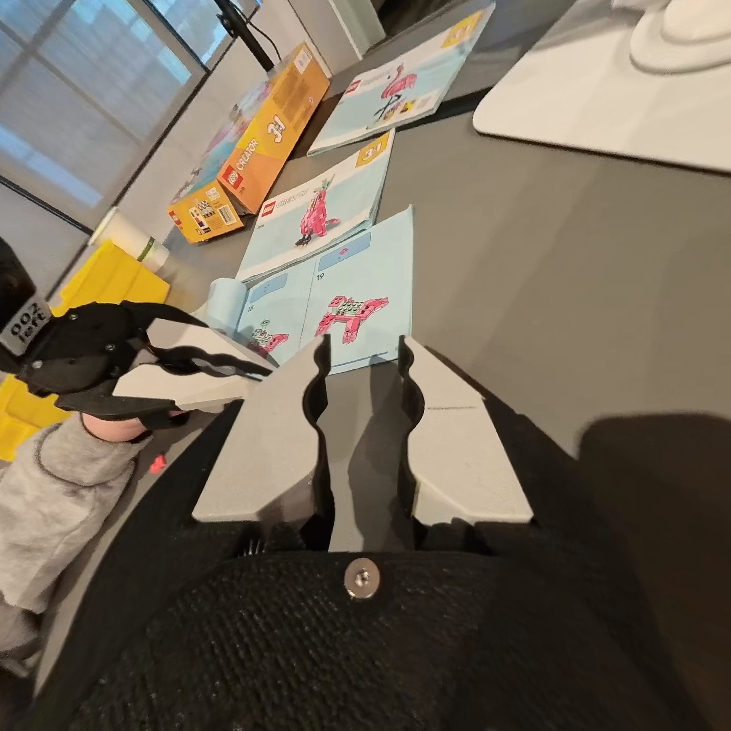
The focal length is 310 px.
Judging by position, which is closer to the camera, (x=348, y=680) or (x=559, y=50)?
(x=348, y=680)

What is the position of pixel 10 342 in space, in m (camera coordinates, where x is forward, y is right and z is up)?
(0.187, -0.217, 0.014)

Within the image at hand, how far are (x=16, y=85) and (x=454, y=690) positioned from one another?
10.918 ft

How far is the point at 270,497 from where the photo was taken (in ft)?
0.22

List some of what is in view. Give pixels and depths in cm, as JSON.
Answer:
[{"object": "yellow bin", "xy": [114, 276], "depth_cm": 45.4}, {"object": "booklet", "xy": [356, 276], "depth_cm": 23.1}, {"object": "orange Lego box", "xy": [273, 134], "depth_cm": 41.8}]

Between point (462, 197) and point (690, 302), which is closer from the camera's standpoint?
point (690, 302)

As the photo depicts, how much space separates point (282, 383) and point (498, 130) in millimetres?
222

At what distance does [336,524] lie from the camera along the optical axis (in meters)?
0.15

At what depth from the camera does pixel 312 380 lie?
0.335ft

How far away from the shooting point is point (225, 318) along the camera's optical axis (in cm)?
30.1

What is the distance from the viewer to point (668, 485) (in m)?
0.09

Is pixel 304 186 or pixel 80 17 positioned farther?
pixel 80 17

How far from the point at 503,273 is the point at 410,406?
0.10m

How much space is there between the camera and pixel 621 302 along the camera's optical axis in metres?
0.12

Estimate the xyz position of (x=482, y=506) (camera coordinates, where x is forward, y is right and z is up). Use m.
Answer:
(0.065, 0.025, -0.030)

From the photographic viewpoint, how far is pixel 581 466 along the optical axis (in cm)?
10.8

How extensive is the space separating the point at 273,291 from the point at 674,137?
0.914ft

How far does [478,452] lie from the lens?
7.7 centimetres
